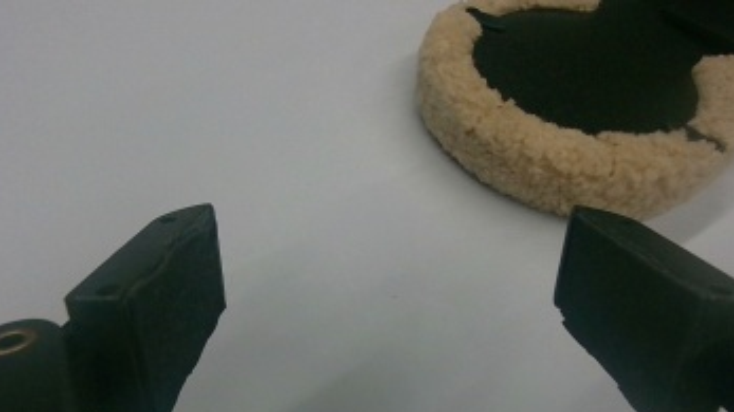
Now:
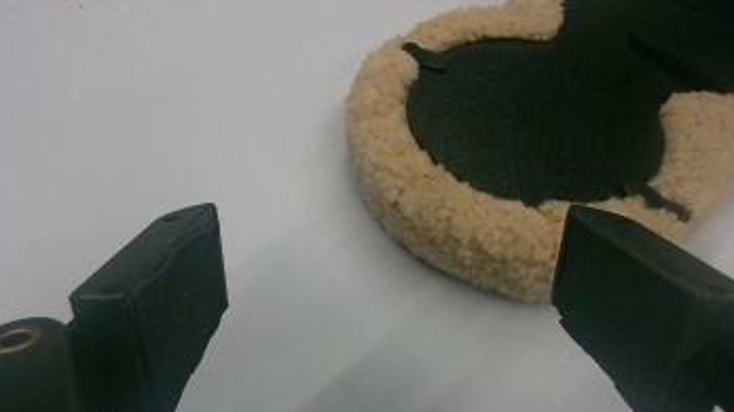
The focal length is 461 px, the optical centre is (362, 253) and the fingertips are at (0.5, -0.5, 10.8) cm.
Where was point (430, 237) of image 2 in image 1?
[503, 159]
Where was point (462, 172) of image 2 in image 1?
[528, 107]
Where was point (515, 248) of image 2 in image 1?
[580, 164]
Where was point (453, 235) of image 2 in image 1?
[526, 154]
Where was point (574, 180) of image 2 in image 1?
[624, 118]
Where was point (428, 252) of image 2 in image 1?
[498, 174]
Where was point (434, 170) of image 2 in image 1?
[506, 103]
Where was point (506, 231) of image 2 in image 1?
[572, 151]
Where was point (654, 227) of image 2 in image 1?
[695, 154]
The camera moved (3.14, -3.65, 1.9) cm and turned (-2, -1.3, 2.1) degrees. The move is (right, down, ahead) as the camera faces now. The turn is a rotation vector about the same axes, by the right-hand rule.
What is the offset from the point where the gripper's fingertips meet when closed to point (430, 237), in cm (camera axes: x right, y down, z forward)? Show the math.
Same point in image 1: (503, 159)
Lens distortion: small
Corrected for the turn = (503, 159) rotated by (2, 1.3, -2.1) degrees = (512, 136)
Parallax in y = 136 − 237 = -101 px
Pixels from centre = 136 − 253 = -117 px
Depth = (focal length × move down − pixels from centre × move ahead) / parallax = (461 × (-3.65) − (-117) × 1.9) / (-101) = (-1682.65 − (-222.3)) / (-101) = -1460.35 / (-101) = 14.5 cm
Right of the camera = (x − centre x) × depth / focal length = (430 − 362) × 14.5 / 461 = 2.1 cm
Down from the camera = (y − centre y) × depth / focal length = (237 − 253) × 14.5 / 461 = -0.5 cm
Offset = (right, down, depth) − fingertips = (2.1, -0.5, 14.5) − (0.5, -0.5, 10.8) = (1.6, 0.0, 3.7) cm
Between the fingers? no
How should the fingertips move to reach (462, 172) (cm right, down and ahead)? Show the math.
Same point in image 1: (528, 107)
Lens distortion: small
Corrected for the turn = (528, 107) rotated by (2, 1.3, -2.1) degrees = (536, 81)
Parallax in y = 81 − 172 = -91 px
Pixels from centre = 81 − 253 = -172 px
Depth = (focal length × move down − pixels from centre × move ahead) / parallax = (461 × (-3.65) − (-172) × 1.9) / (-91) = (-1682.65 − (-326.8)) / (-91) = -1355.85 / (-91) = 14.9 cm
Right of the camera = (x − centre x) × depth / focal length = (462 − 362) × 14.9 / 461 = 3.2 cm
Down from the camera = (y − centre y) × depth / focal length = (172 − 253) × 14.9 / 461 = -2.6 cm
Offset = (right, down, depth) − fingertips = (3.2, -2.6, 14.9) − (0.5, -0.5, 10.8) = (2.7, -2.1, 4.1) cm
Between the fingers? no
